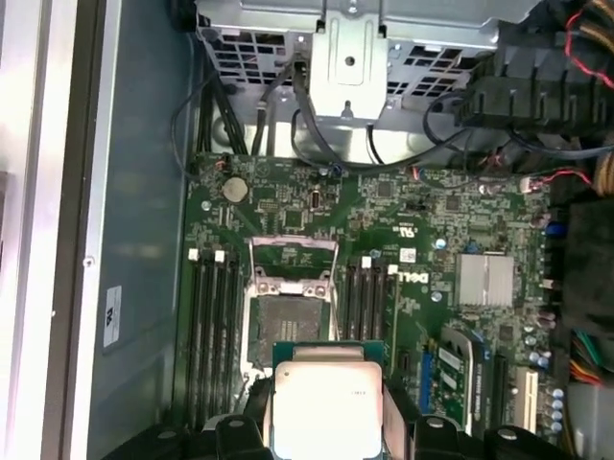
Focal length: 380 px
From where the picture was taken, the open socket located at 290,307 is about 31.0 cm away.
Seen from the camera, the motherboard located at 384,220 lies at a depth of 31.8 cm.
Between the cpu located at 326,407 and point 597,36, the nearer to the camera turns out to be the cpu located at 326,407.
